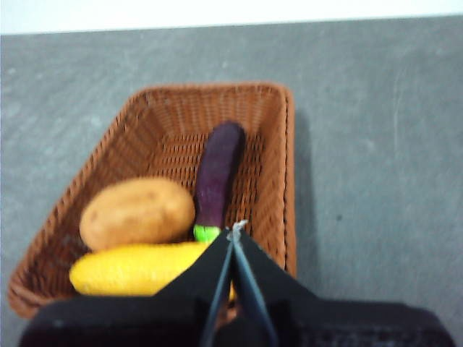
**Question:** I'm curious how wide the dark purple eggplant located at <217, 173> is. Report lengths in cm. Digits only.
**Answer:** 3.7

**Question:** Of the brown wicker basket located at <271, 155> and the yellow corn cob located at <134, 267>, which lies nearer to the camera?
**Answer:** yellow corn cob

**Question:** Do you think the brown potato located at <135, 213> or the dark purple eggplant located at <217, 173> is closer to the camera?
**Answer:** brown potato

